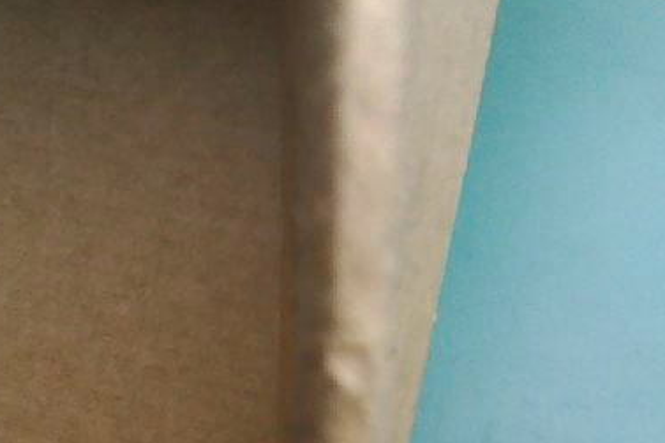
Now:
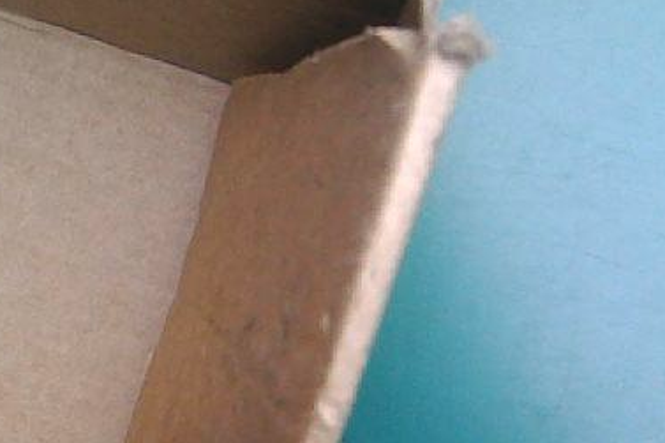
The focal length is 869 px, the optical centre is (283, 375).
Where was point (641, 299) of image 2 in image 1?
out of view
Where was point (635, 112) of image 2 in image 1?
out of view
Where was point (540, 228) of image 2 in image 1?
out of view
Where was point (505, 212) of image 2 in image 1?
out of view
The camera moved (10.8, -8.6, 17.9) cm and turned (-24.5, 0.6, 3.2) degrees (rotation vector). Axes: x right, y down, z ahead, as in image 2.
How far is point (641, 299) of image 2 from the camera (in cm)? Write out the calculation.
In image 1: out of view, so can't triangulate
Estimated depth ≈ 18.6 cm
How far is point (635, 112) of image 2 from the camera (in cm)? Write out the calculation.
In image 1: out of view, so can't triangulate
Estimated depth ≈ 18.3 cm
